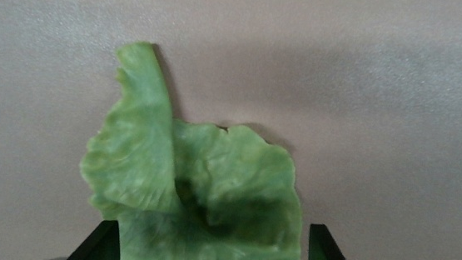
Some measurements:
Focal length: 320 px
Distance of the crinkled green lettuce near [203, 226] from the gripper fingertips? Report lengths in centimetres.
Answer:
0.9 cm
